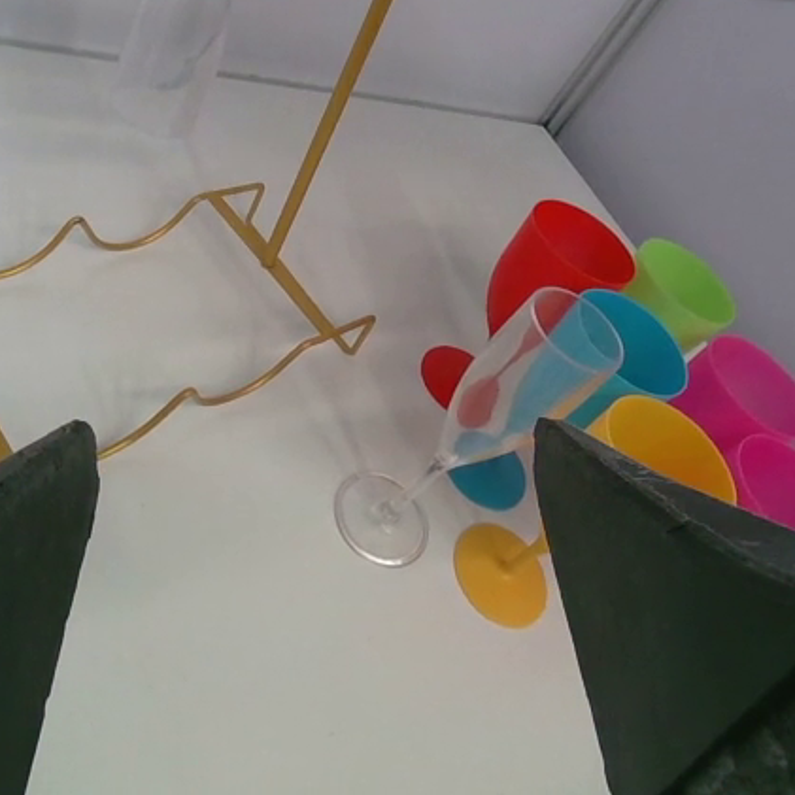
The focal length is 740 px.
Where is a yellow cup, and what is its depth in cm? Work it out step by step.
Location: (644, 429)
Opposite edges: (609, 408), (732, 478)
Size in pixels = √((732 - 609)² + (478 - 408)²) = 142 px
Physical size ≈ 8.0 cm
Depth = focal length × physical size / size in pixels = 740 × 8.0 / 142 = 41.7 cm
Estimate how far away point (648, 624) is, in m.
0.098
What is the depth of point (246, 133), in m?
0.712
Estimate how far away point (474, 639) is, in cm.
47.2
